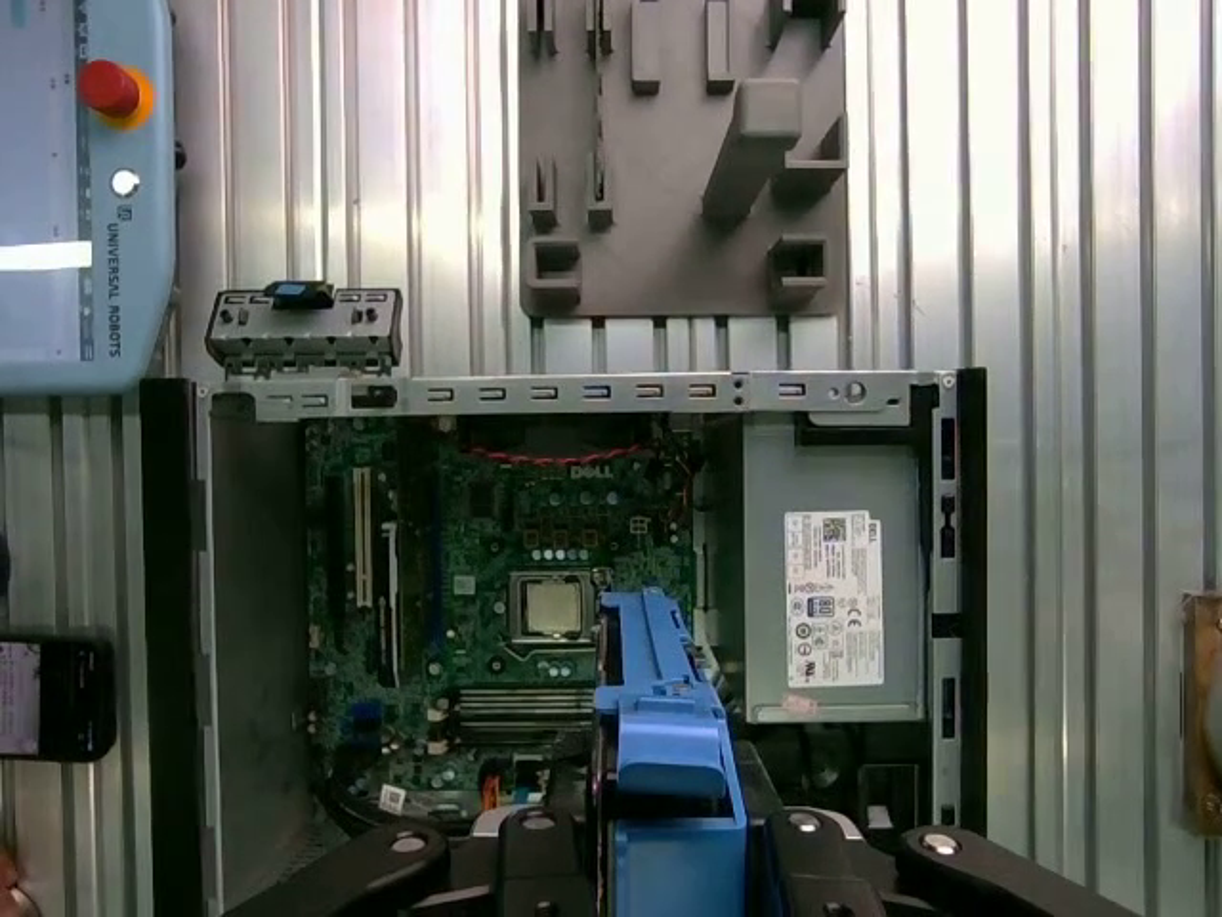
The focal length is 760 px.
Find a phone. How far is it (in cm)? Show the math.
Pixel: (58, 679)
Opposite edges: (58, 639), (58, 761)
Apparent span = 761 - 639 = 122 px
Physical span ≈ 7.9 cm
Depth = focal length * physical span / apparent span = 760 * 7.9 / 122 = 49.2 cm
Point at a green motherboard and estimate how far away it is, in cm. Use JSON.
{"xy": [468, 539], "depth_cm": 47.3}
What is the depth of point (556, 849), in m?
0.100
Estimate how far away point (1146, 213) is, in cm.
48.8
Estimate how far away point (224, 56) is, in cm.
48.7
